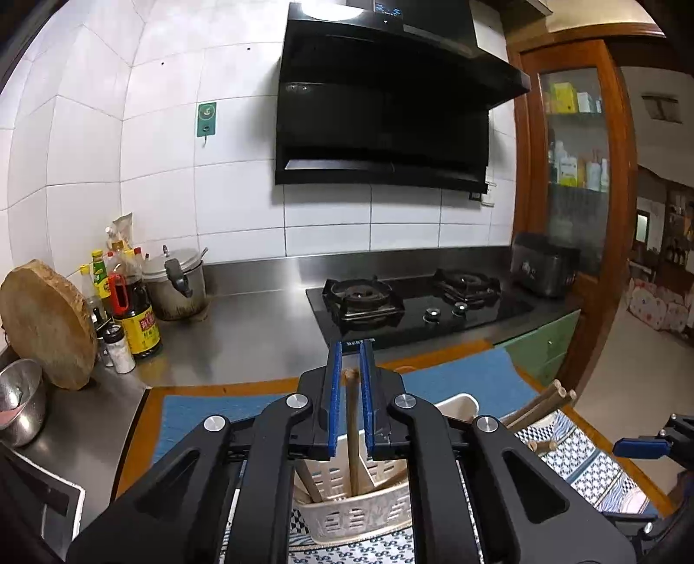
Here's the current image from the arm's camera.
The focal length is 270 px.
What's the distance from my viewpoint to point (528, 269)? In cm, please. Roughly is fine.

93 cm

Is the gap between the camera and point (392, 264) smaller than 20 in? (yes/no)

No

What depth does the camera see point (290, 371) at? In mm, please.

536 mm

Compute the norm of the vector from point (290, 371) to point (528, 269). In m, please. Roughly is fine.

0.98 m

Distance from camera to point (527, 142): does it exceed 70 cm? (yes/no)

Yes

